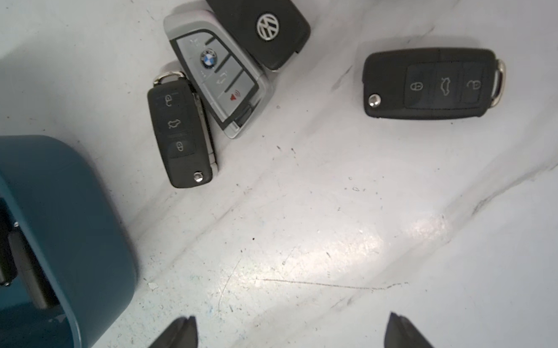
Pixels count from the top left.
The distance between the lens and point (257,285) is 21 centimeters.
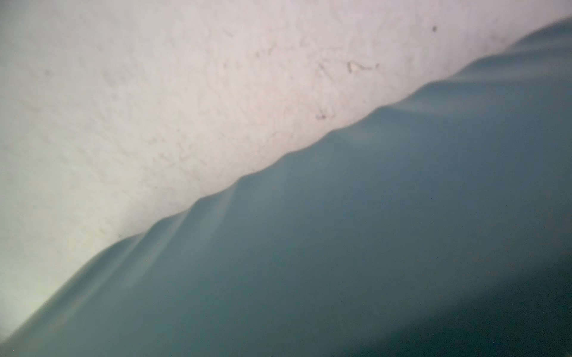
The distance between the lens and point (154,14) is 5 centimeters.
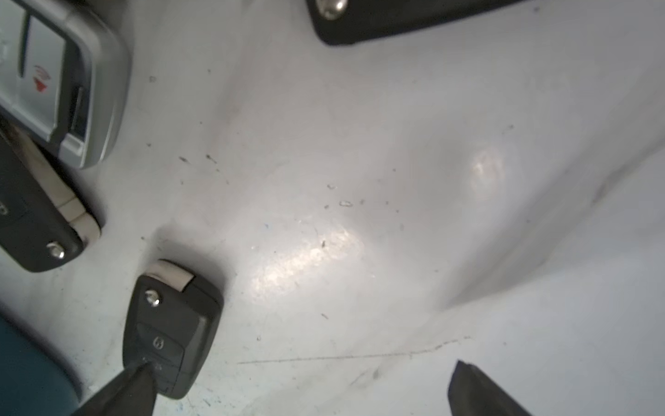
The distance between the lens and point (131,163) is 10 centimeters.
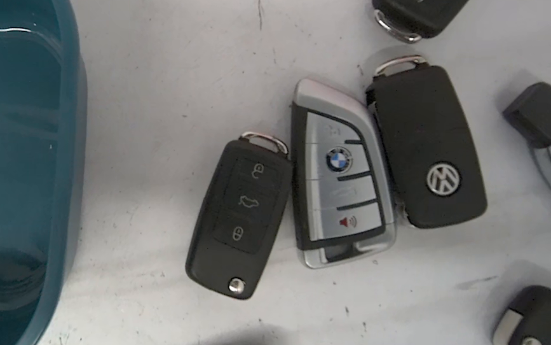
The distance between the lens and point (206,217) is 19 centimeters.
